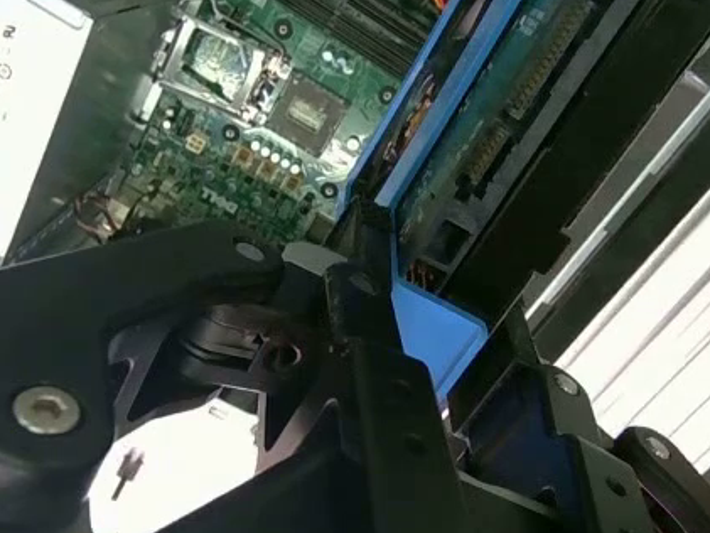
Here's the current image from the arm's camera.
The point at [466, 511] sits 7.2 cm from the camera.
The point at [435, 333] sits 12.6 cm from the camera.
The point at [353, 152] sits 45.2 cm from the camera.
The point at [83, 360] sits 7.5 cm from the camera.
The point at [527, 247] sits 13.0 cm from the camera.
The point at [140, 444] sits 58.7 cm from the camera.
